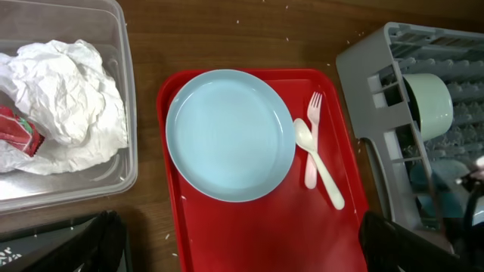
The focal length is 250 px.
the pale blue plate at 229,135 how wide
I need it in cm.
18.5
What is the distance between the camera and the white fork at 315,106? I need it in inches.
16.2
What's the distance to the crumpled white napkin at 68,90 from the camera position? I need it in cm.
26.8
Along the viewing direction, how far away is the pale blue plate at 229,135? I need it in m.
0.350
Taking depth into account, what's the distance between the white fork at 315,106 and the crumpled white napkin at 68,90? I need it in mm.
345
